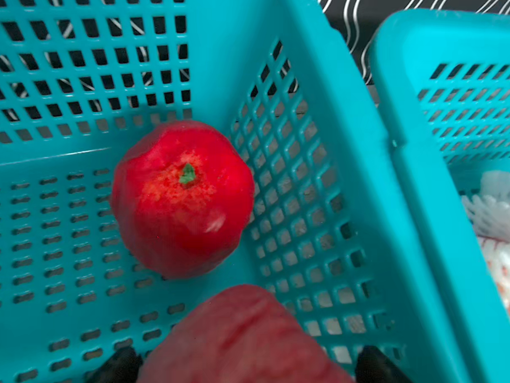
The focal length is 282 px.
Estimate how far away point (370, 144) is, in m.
0.097
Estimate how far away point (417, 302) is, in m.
0.084
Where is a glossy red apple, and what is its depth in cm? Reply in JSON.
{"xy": [181, 198], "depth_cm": 11.7}
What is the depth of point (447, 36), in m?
0.124
